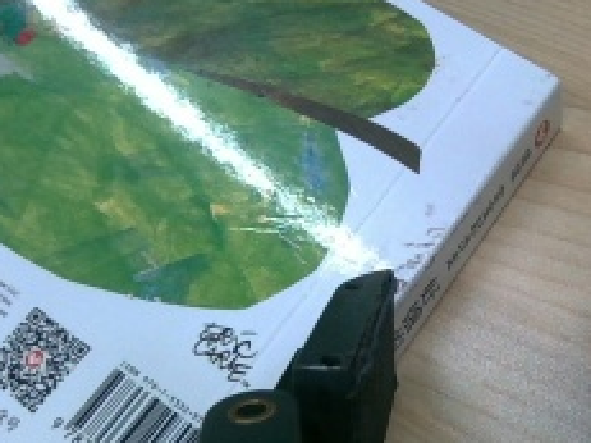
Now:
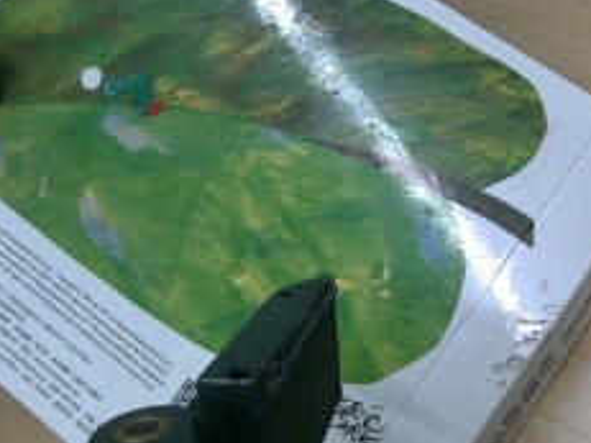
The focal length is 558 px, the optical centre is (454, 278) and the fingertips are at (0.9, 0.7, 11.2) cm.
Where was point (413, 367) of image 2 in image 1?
[289, 291]
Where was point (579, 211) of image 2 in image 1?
[466, 139]
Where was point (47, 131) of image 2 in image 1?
out of view
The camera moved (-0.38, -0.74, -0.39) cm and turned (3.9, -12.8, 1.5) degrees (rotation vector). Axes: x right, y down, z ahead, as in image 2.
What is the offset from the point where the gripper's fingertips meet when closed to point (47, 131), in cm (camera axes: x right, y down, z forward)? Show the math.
In image 1: out of view, so can't triangulate
Depth ≈ 13.3 cm
Right of the camera = (x − centre x) × depth / focal length = (47 − 454) × 13.3 / 558 = -9.7 cm
Down from the camera = (y − centre y) × depth / focal length = (131 − 278) × 13.3 / 558 = -3.5 cm
From the fingertips = (right, down, depth) − fingertips = (-9.7, -3.5, 13.3) − (0.9, 0.7, 11.2) = (-10.6, -4.2, 2.1) cm
If I closed now, would that point be between the fingertips? no
